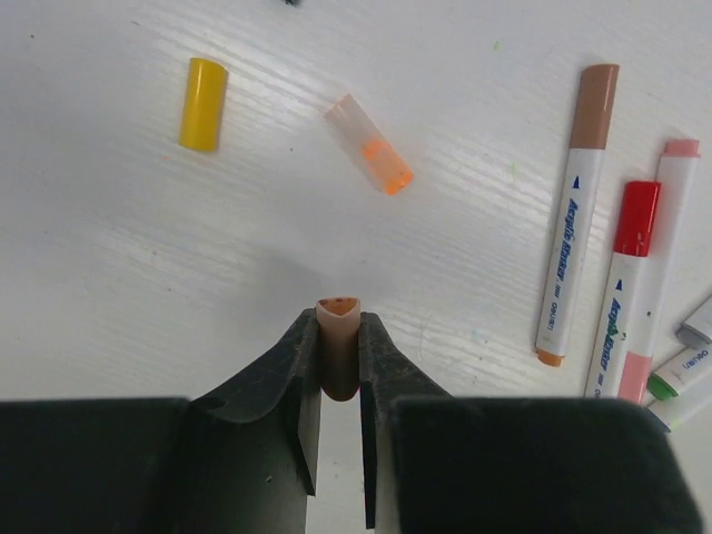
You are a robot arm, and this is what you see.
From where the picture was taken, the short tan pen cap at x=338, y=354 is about 12.8 centimetres away.
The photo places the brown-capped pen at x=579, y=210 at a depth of 17.3 centimetres.
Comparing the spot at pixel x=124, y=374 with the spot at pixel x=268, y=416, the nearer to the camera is the spot at pixel x=268, y=416.
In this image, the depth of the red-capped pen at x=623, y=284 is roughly 18.4 centimetres.
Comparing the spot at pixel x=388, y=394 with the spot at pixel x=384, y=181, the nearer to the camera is the spot at pixel x=388, y=394.
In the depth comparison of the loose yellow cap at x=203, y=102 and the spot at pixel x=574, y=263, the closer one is the loose yellow cap at x=203, y=102.
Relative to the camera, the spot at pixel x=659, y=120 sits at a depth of 17.3 centimetres.
